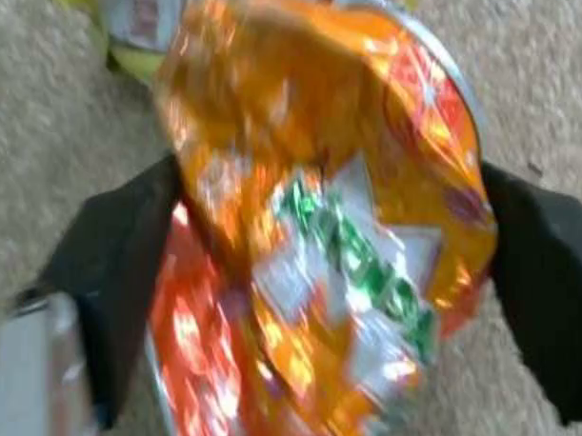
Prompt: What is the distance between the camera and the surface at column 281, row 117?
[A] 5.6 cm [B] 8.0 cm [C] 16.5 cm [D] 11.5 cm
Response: [D] 11.5 cm

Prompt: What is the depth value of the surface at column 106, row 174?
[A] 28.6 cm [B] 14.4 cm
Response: [B] 14.4 cm

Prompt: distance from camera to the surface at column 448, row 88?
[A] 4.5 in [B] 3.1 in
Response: [A] 4.5 in

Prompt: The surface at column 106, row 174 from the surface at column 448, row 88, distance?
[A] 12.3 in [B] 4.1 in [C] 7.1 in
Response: [B] 4.1 in

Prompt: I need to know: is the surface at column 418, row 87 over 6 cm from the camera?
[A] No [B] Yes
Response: [B] Yes

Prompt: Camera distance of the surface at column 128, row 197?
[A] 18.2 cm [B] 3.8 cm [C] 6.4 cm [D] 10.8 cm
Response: [D] 10.8 cm

